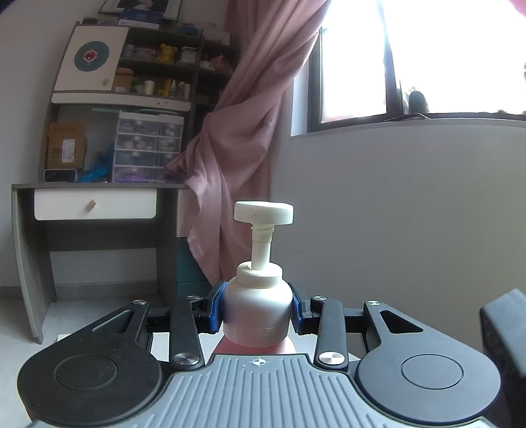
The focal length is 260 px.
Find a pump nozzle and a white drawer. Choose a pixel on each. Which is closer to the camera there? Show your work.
Pump nozzle: pixel (263, 214), depth ≈ 9.2 cm
White drawer: pixel (53, 204), depth ≈ 101.7 cm
Depths: 9.2 < 101.7
Closer: pump nozzle
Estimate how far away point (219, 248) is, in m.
1.434
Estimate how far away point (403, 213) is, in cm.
70.2
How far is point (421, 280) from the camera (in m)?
0.638
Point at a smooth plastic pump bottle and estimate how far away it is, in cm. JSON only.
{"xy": [258, 298], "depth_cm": 9.6}
